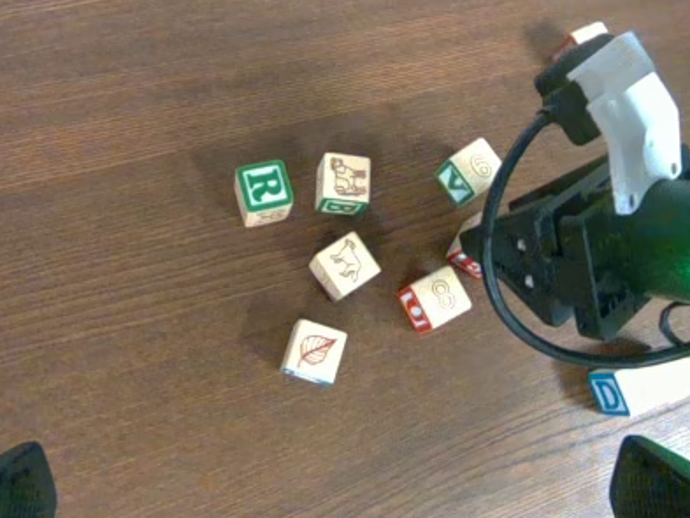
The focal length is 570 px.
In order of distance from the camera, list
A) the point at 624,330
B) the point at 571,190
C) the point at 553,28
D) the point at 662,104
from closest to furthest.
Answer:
1. the point at 662,104
2. the point at 571,190
3. the point at 624,330
4. the point at 553,28

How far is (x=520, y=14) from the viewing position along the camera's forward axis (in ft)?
1.515

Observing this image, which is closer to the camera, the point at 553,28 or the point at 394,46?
the point at 394,46

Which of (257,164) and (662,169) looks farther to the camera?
(257,164)

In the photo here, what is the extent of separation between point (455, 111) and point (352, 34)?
0.096 meters

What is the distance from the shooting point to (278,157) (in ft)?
1.277

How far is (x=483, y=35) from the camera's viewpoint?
1.473 ft

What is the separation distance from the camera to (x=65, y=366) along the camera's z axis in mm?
330

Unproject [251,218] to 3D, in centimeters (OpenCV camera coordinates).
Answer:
(-5.8, -2.5, 35.8)

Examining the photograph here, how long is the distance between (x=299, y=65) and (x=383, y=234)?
0.136 metres

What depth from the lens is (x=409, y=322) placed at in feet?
1.249

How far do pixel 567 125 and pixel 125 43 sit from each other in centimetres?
29.2

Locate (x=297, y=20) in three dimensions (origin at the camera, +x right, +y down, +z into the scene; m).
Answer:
(-0.035, -0.174, 0.418)

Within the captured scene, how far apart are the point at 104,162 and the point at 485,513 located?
0.332m

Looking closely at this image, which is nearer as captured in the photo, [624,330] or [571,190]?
[571,190]

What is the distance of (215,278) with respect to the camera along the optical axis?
0.361 m

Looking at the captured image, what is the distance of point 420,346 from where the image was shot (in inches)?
14.89

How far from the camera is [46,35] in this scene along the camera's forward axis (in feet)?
1.231

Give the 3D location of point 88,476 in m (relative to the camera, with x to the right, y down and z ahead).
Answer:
(-0.146, 0.124, 0.319)

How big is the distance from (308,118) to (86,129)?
0.478ft

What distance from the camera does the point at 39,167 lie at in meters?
0.354

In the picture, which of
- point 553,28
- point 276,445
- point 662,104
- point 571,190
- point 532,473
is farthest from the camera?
point 553,28

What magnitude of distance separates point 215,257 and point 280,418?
109 mm
